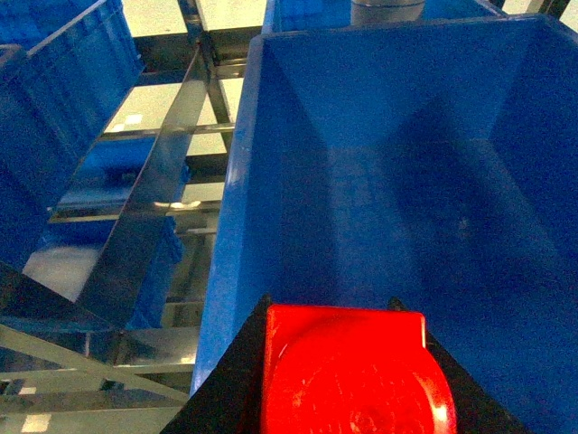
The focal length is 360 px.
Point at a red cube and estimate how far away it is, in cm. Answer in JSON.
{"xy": [352, 374], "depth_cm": 6.3}
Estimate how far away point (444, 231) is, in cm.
43.3
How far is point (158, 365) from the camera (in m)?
0.357
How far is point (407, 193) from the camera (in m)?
0.482
